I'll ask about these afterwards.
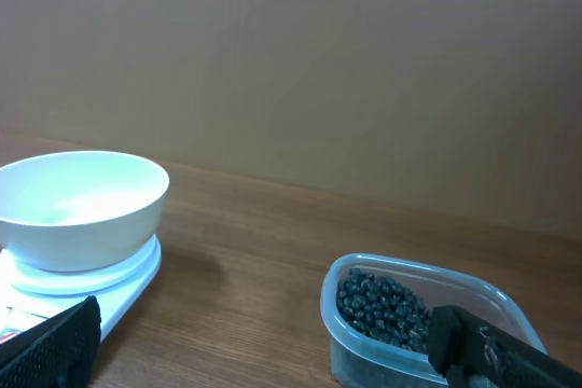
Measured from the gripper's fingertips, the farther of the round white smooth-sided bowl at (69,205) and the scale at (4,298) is the round white smooth-sided bowl.
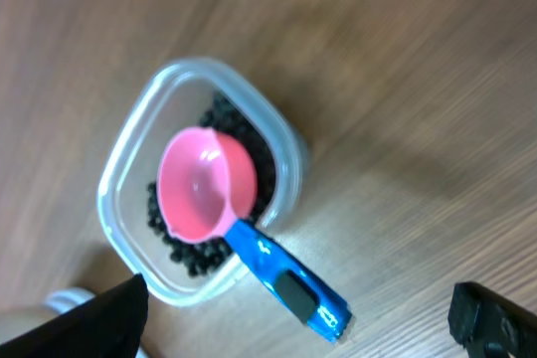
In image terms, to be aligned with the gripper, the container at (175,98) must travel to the right.
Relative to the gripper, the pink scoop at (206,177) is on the left.
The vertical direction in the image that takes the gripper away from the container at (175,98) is down.
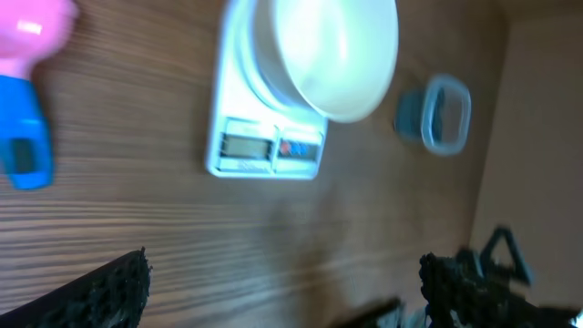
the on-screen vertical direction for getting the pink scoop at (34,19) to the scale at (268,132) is down
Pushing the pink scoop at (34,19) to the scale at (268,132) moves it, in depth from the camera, farther
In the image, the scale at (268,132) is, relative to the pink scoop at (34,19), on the right.
